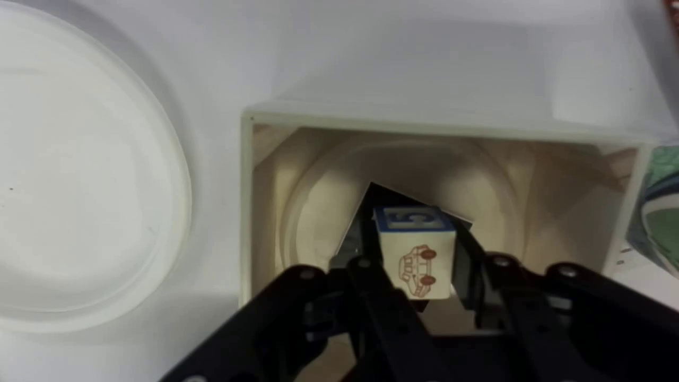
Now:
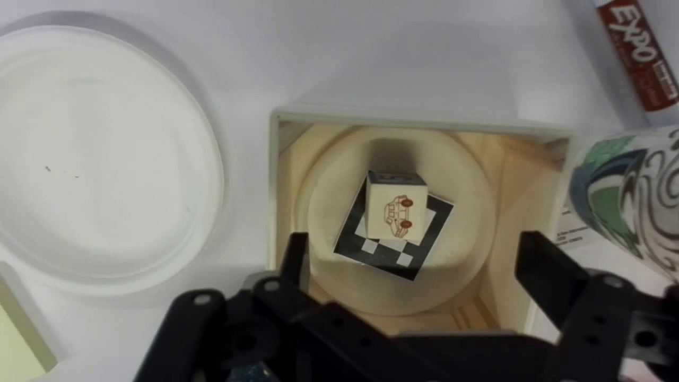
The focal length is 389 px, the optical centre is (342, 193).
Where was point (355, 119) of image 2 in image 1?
[354, 122]
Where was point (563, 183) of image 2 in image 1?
[626, 206]
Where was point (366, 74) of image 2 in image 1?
[368, 64]
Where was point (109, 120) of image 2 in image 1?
[49, 121]
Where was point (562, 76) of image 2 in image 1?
[609, 68]
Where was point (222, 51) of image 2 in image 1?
[188, 35]
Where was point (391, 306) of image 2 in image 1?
hidden
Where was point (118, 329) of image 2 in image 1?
[72, 368]
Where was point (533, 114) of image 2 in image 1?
[571, 115]
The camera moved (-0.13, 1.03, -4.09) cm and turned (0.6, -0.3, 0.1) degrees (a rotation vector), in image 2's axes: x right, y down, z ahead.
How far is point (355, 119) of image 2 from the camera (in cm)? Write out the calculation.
Same point in image 1: (354, 122)
Lens distortion: small
Corrected for the turn = (354, 122) rotated by (-0.6, 0.3, -0.1) degrees = (356, 126)
Disparity in y = 126 - 119 = 7 px, too small to triangulate
Estimated depth ≈ 16.2 cm
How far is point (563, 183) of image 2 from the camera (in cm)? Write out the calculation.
Same point in image 1: (626, 206)
Lens distortion: small
Corrected for the turn = (626, 206) rotated by (-0.6, 0.3, -0.1) degrees = (629, 210)
Disparity in x = 629 - 563 = 66 px
Pixels from centre = 629 - 342 = 287 px
Depth = (focal length * move right - pixels from centre * move ahead) / disparity = (389 * (-0.13) - 287 * (-4.09)) / 66 = (-50.57 - (-1173.83)) / 66 = 1123.26 / 66 = 17.0 cm
